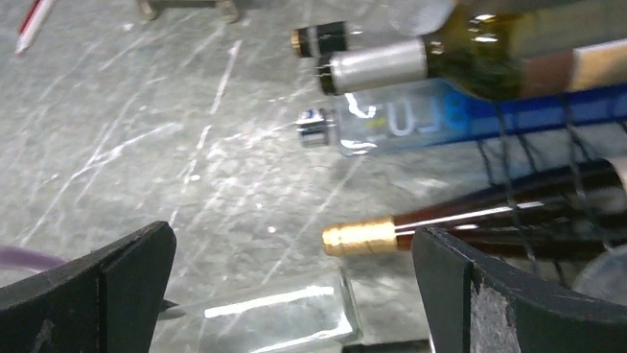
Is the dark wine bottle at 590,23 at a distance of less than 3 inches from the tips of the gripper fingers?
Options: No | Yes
No
